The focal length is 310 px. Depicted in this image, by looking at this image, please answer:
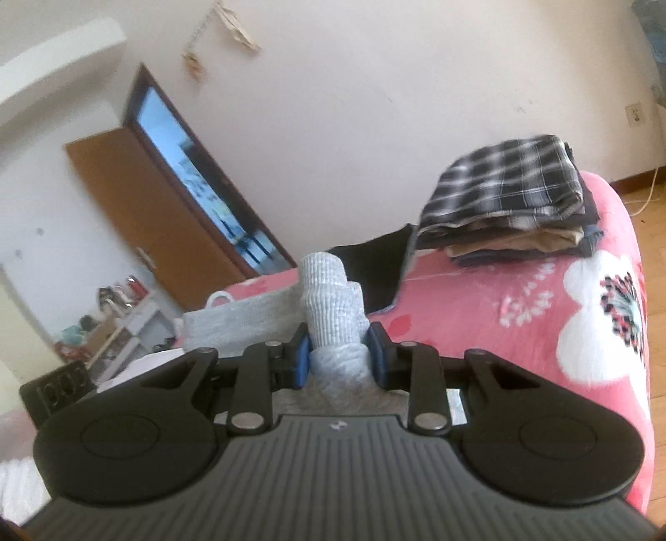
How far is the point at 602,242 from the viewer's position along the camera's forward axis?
0.971ft

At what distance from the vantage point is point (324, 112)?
1.35m

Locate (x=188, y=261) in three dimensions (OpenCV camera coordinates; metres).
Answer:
(-1.214, -0.029, 2.300)

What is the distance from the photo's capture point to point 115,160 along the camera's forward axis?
202.5 centimetres

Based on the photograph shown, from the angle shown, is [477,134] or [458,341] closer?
[458,341]

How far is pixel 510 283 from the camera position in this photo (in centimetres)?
36.7

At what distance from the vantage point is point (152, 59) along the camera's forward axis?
61.34 inches

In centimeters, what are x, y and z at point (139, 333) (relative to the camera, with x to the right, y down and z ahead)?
(-144.4, 48.7, 186.8)

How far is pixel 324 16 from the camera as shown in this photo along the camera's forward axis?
1.01 metres

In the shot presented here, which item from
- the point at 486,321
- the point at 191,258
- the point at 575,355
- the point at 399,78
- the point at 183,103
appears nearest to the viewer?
the point at 575,355

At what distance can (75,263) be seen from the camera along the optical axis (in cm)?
181.5

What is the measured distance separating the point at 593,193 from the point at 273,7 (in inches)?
58.17

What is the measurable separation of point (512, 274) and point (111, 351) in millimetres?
2259

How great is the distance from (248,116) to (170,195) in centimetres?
124.5

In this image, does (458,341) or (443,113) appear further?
(443,113)

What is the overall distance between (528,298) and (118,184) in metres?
2.75

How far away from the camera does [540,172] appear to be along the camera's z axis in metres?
0.31

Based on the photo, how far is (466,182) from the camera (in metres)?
0.40

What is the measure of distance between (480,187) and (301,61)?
1.25 metres

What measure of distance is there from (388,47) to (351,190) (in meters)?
0.76

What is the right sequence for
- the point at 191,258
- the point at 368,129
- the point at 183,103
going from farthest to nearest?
1. the point at 191,258
2. the point at 183,103
3. the point at 368,129

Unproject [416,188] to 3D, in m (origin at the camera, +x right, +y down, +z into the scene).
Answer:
(0.365, -0.367, 1.412)

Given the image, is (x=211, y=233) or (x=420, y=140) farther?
(x=211, y=233)
